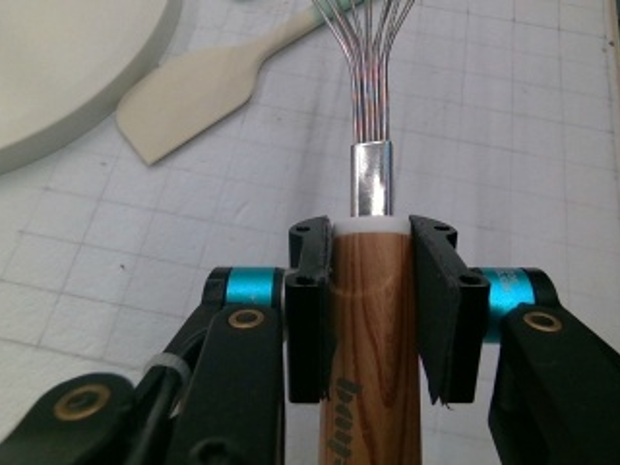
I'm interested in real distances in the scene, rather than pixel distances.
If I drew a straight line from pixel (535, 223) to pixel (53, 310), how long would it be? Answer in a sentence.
The actual distance between pixel (535, 223) and pixel (53, 310) is close to 19.0 centimetres.
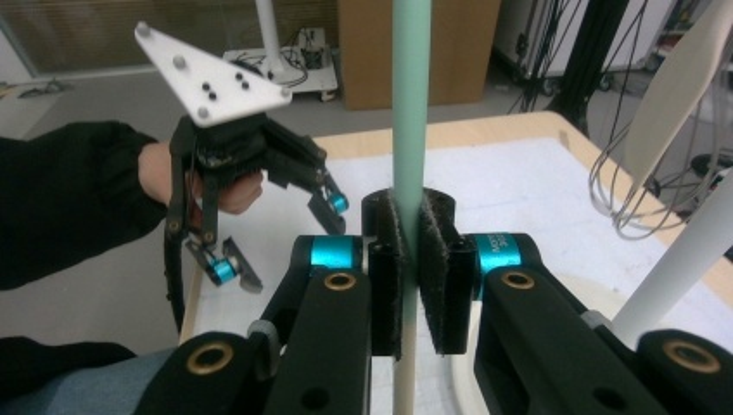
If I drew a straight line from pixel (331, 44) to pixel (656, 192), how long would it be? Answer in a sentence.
The actual distance between pixel (331, 44) and pixel (656, 192) is close to 191.9 centimetres.
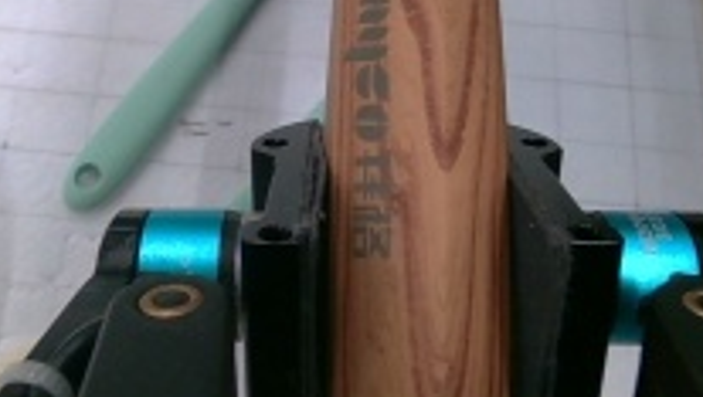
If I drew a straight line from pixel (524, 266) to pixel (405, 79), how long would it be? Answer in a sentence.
The actual distance between pixel (524, 266) and pixel (405, 79) is close to 2.7 centimetres.
